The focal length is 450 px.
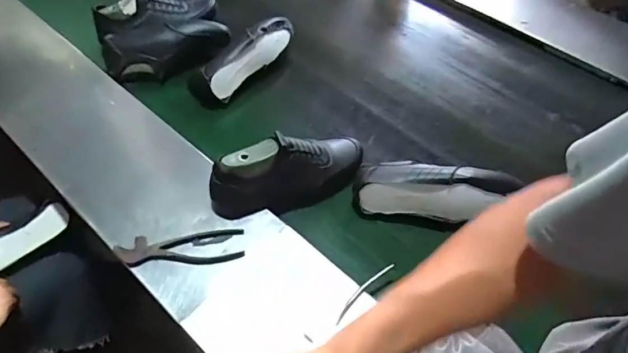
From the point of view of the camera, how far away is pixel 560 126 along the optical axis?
93.4 cm

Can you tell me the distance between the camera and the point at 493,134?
3.050 ft

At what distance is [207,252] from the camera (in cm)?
70.2

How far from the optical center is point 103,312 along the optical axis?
0.923 metres

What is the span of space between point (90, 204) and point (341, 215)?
1.412 ft

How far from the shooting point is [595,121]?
0.937m

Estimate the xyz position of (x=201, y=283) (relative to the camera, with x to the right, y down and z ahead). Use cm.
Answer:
(-17.1, 16.3, 67.8)

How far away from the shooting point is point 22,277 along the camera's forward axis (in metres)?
0.843

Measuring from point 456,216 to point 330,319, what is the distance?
28.8cm

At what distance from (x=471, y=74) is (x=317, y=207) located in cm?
52.5

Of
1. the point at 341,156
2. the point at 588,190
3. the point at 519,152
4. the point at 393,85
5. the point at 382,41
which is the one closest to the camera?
the point at 588,190

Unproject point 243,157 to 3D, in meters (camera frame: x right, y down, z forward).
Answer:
(-0.111, -0.030, 0.702)

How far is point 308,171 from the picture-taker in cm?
77.2

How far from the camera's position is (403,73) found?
103.2 centimetres

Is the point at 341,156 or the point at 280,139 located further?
the point at 341,156

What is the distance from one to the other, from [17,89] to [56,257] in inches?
13.40

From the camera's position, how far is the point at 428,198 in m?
0.747

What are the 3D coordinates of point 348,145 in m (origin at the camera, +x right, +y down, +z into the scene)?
(0.064, -0.057, 0.833)

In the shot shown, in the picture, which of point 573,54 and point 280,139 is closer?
point 280,139

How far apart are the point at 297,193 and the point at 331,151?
0.332ft

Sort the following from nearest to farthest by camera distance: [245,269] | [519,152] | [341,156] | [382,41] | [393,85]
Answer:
1. [245,269]
2. [341,156]
3. [519,152]
4. [393,85]
5. [382,41]

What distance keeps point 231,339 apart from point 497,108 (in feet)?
2.373
